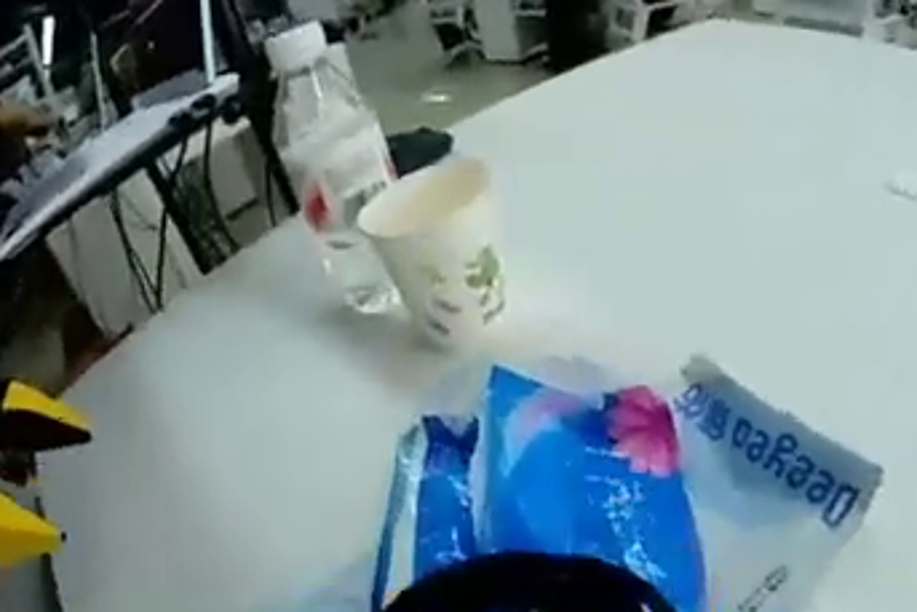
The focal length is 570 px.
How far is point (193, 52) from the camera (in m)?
0.387
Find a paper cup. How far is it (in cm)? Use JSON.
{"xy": [453, 247], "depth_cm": 25.3}
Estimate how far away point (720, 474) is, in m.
0.200
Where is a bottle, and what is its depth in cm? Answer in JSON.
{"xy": [330, 134], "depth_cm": 26.6}
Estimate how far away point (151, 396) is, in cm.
33.7
